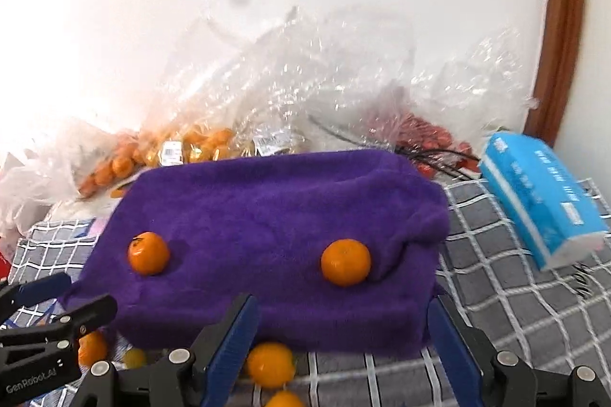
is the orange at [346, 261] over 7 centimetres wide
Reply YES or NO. NO
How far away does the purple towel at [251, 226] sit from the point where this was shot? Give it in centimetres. 29.6 centimetres
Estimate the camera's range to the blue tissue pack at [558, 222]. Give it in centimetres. 21.2 centimetres
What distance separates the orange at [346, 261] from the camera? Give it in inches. 9.1 inches
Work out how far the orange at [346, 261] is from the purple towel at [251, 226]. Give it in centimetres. 12.1 centimetres
